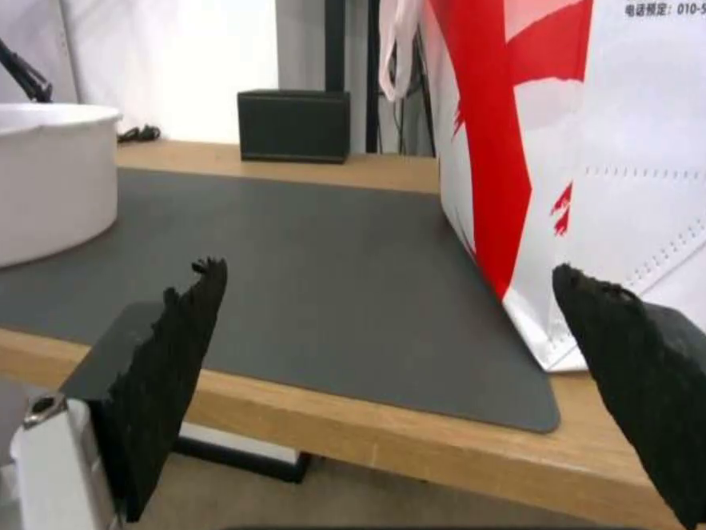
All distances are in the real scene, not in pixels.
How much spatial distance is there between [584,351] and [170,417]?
10.8 centimetres

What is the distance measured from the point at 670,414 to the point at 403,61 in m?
0.26

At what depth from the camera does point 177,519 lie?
1.15 meters

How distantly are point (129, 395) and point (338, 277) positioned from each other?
0.29 m

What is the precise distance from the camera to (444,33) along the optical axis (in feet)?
0.95

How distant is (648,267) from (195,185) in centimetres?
56.9

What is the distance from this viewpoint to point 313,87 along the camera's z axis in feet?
3.35

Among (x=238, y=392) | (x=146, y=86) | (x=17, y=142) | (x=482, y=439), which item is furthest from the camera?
(x=146, y=86)

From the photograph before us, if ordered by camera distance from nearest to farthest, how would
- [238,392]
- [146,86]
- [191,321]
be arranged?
[191,321] < [238,392] < [146,86]

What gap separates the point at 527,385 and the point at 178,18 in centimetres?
94.2

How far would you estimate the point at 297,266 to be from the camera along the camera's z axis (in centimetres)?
37.7

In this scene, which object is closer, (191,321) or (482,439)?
(191,321)

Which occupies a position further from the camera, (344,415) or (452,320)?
(452,320)

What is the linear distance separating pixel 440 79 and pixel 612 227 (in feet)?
0.50

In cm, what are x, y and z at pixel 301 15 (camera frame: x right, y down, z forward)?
(-11.9, -43.7, 92.8)

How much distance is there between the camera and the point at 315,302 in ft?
1.06

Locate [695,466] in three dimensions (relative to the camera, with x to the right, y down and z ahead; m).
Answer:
(0.068, 0.030, 0.076)

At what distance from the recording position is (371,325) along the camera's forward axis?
295 mm

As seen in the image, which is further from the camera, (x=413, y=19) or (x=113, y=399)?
(x=413, y=19)

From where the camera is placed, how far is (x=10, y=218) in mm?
337

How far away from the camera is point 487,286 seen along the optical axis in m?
0.35

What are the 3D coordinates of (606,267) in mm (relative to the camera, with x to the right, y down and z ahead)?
(146, 1, 222)

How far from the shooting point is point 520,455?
20.1 centimetres
